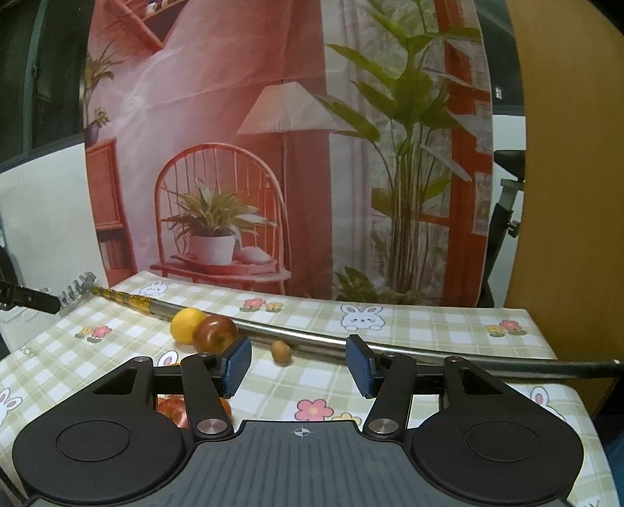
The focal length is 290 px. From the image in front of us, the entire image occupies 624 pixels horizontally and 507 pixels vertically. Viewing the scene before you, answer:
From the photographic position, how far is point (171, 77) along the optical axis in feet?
2.023

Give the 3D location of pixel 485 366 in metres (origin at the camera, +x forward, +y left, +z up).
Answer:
(0.300, -0.232, -0.116)

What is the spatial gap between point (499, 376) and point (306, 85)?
2.184 feet

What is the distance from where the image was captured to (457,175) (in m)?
0.563

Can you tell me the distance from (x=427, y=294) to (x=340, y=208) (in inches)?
11.89

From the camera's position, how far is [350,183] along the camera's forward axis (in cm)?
63.8

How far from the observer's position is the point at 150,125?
68.4cm

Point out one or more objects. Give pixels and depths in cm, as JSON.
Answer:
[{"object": "yellow fruit", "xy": [187, 320], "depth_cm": 40.0}, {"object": "printed backdrop", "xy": [273, 156], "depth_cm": 65.1}]

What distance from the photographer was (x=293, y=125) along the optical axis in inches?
24.03

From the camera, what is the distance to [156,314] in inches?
19.42

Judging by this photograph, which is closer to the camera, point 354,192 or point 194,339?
point 194,339

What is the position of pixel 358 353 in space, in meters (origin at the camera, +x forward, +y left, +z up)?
(0.110, -0.023, -0.031)

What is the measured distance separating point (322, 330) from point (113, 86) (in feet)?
3.179

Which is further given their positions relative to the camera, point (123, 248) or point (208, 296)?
point (123, 248)

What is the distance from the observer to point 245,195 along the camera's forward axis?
0.707 m

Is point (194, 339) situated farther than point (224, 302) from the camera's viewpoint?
No

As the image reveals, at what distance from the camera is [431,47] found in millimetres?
457

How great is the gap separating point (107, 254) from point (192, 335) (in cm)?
77.3
